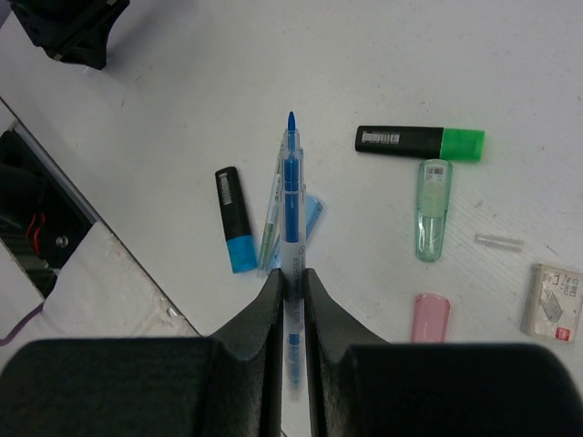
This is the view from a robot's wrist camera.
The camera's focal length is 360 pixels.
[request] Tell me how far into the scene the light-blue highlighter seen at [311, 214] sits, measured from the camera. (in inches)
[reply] 12.9in
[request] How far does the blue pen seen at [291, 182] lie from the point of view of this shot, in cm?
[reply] 12.2cm
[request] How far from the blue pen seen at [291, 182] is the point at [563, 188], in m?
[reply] 0.262m
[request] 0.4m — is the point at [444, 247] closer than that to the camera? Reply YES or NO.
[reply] YES
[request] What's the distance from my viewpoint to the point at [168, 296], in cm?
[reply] 37.8cm
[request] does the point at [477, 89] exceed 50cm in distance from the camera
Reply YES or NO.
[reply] NO
